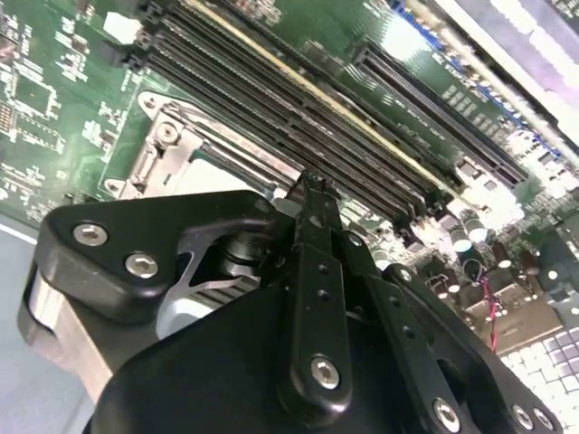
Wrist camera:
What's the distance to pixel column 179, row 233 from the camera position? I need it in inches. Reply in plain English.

From the lens, pixel column 179, row 233 is about 3.3 inches away.

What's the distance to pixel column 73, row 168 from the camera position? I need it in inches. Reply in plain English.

From the lens, pixel column 73, row 168 is about 7.1 inches away.

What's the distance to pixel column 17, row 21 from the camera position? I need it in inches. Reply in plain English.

From the lens, pixel column 17, row 21 is about 5.4 inches away.

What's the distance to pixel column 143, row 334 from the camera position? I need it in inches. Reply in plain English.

From the lens, pixel column 143, row 334 is about 2.7 inches away.

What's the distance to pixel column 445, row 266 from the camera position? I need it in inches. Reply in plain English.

From the lens, pixel column 445, row 266 is about 7.8 inches away.

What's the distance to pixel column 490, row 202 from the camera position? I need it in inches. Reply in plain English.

From the lens, pixel column 490, row 202 is about 6.7 inches away.

